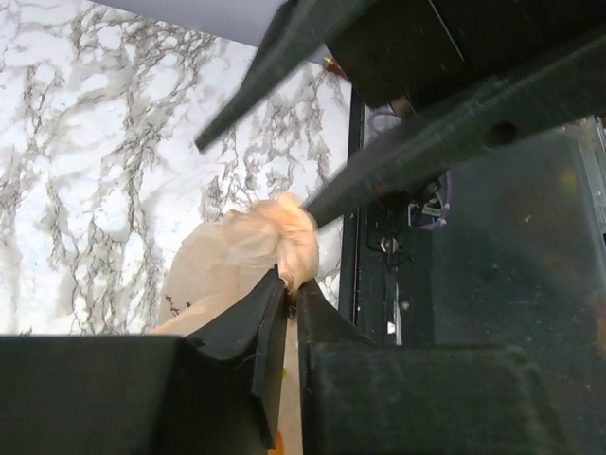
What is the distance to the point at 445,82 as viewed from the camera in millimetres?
143

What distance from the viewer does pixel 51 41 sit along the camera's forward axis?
59.4 centimetres

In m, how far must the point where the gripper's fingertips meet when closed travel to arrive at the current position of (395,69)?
0.10

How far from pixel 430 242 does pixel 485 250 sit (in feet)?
0.35

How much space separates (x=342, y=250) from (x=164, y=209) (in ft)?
0.89

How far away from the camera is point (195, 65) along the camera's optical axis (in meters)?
0.65

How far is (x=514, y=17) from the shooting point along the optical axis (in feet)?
0.37

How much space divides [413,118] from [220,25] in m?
0.68

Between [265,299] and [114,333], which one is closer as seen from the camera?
[265,299]

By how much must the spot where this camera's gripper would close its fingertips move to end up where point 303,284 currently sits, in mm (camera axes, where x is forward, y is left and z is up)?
(-26, -6, 1)

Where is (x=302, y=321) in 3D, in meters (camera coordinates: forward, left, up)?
(0.092, 0.001, -0.022)

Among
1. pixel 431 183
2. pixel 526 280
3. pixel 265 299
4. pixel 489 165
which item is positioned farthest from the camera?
pixel 489 165

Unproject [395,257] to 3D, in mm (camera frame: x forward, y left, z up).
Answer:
(591, -143, -40)

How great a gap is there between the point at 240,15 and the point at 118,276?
0.51m

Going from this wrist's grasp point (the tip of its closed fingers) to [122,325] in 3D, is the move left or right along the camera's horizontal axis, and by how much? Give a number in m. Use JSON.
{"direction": "left", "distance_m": 0.222}

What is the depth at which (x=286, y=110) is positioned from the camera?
2.155 ft

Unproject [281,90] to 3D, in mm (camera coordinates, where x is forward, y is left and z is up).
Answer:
(672, 43, 257)

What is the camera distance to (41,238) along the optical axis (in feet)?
1.56

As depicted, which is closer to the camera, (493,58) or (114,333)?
(493,58)

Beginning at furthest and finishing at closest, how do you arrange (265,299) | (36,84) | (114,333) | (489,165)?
(489,165) > (36,84) > (114,333) > (265,299)

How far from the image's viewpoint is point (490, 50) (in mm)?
124

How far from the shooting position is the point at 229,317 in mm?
92

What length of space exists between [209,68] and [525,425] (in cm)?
71.7

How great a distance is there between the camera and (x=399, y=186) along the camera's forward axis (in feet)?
0.41

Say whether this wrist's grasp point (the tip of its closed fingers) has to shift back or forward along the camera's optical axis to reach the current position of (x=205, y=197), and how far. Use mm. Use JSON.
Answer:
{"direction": "forward", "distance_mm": 405}

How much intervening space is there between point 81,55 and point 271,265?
64.9cm
